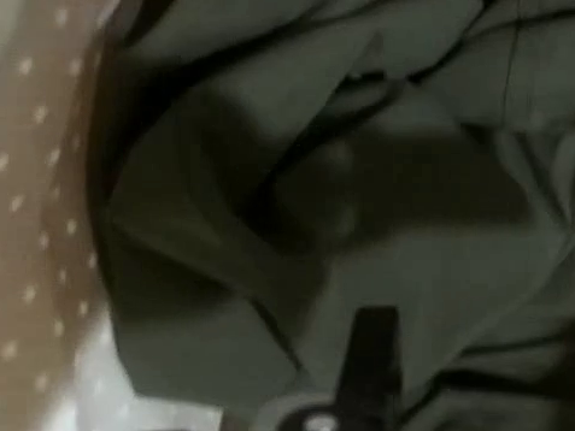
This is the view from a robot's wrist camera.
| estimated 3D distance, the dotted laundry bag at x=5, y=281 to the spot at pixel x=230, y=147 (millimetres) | 68 |
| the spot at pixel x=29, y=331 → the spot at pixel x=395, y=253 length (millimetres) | 104 |
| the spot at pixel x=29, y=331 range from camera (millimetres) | 263 |
